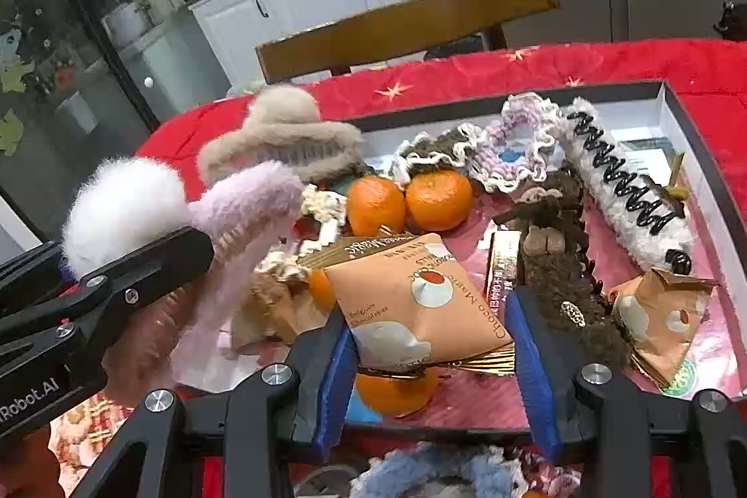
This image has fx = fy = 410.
Operator: Please state whether the tan snack packet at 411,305 is down or up from the orange at 441,195 in the image frame.
A) up
B) down
Robot: B)
Operator: What is the depth of the orange at 441,195 relative to the tan snack packet, as seen from the camera: closer or farther?
A) closer
B) farther
Robot: B)
Operator: Check this for me: is the orange at 441,195 wider than 0.09 metres?
A) Yes
B) No
Robot: B)
